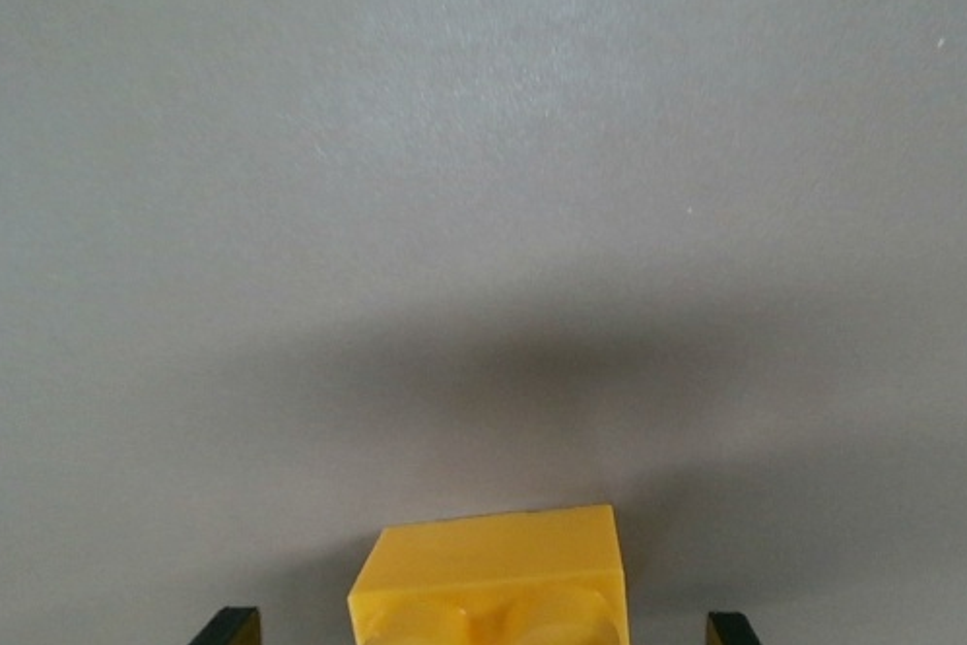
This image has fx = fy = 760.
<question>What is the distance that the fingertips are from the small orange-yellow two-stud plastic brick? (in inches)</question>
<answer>0.3in.</answer>
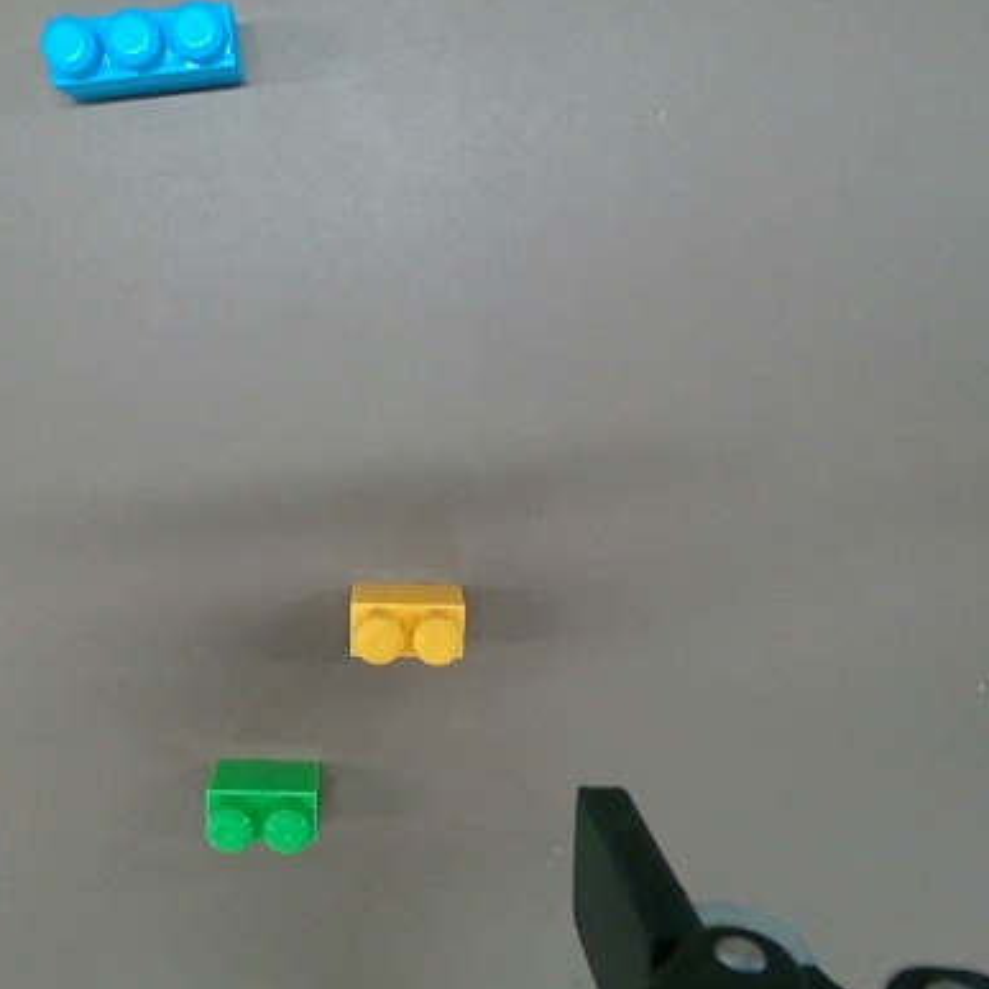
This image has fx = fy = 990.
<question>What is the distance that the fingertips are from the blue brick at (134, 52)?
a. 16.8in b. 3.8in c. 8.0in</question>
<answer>a. 16.8in</answer>
